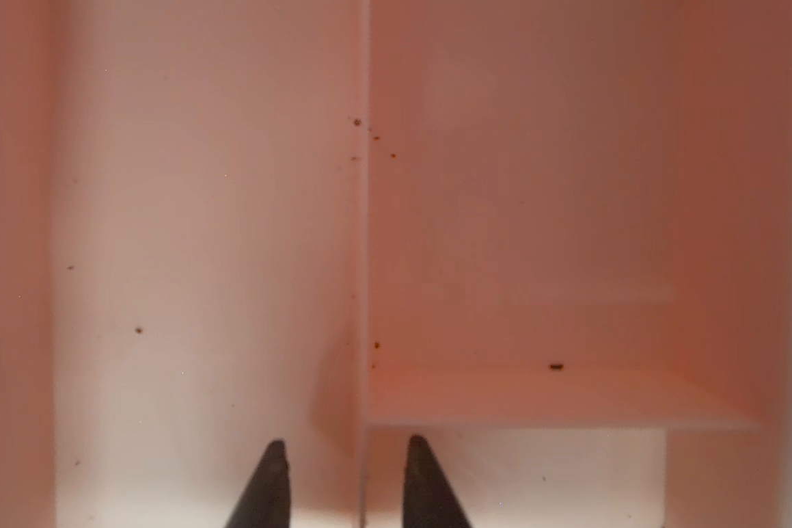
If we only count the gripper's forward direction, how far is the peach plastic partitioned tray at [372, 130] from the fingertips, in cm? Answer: 3.9 cm
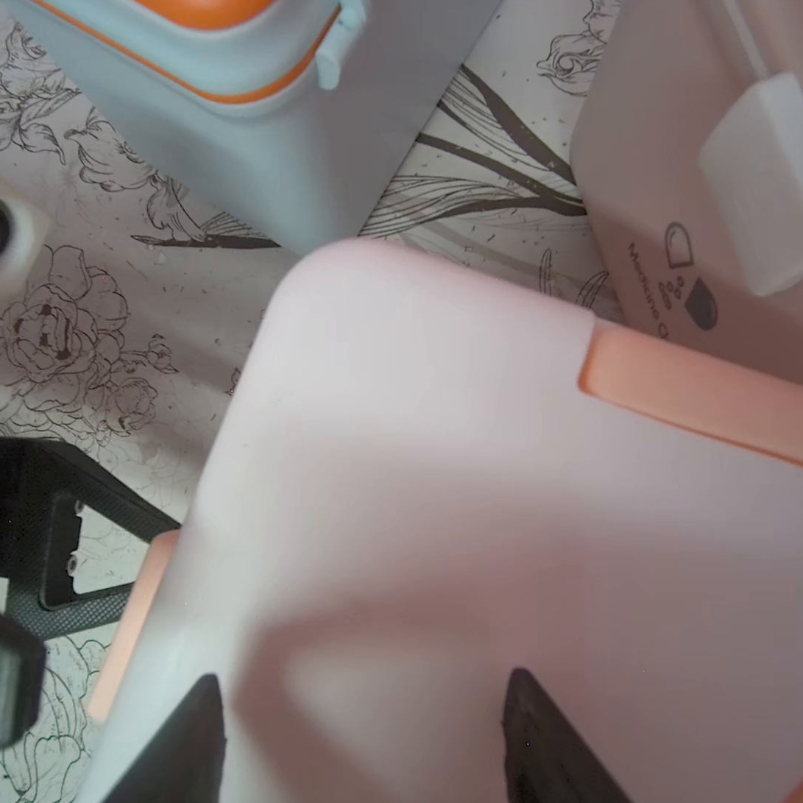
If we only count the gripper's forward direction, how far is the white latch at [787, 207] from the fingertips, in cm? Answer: 7.2 cm
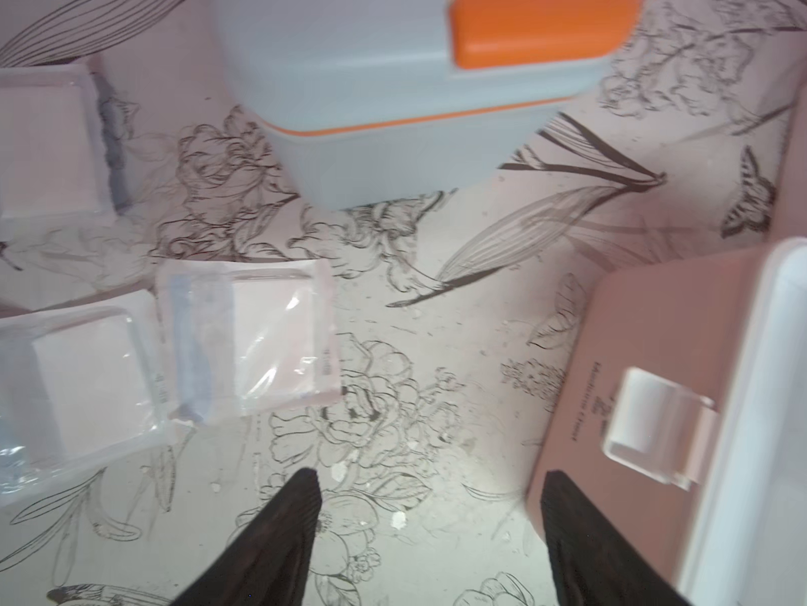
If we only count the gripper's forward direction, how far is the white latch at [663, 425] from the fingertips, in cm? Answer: 6.6 cm
